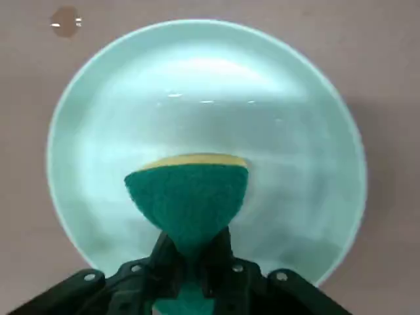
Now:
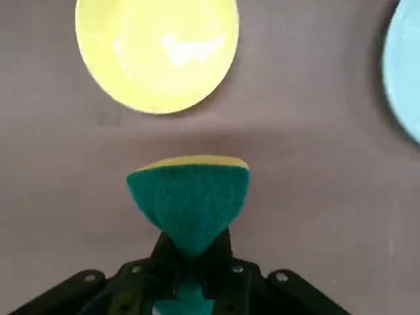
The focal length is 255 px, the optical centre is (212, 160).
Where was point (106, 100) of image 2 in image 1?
out of view
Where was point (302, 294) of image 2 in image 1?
on the gripper
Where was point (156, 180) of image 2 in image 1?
moved
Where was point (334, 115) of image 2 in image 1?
[37, 213]
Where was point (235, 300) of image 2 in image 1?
on the gripper
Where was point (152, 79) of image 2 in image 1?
out of view
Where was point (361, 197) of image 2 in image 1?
hidden
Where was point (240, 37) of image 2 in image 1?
out of view
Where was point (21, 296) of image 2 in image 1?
out of view
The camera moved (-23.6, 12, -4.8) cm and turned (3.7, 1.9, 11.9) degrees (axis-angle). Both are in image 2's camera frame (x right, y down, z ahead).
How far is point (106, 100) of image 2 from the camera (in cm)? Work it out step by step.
Same point in image 1: out of view, so can't triangulate
Depth by eye ~ 23.9 cm
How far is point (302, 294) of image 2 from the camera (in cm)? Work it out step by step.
Same point in image 1: it moves with the camera, so can't triangulate
Depth by eye ~ 8.8 cm
